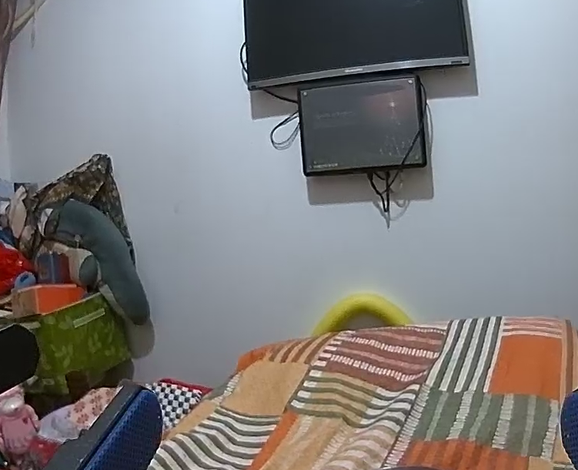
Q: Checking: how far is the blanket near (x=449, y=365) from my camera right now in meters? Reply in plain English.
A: Somewhere near 0.74 m.
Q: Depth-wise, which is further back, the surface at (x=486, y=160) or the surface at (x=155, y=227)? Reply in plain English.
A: the surface at (x=155, y=227)
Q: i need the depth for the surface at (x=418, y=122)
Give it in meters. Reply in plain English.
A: 1.37 m or so.
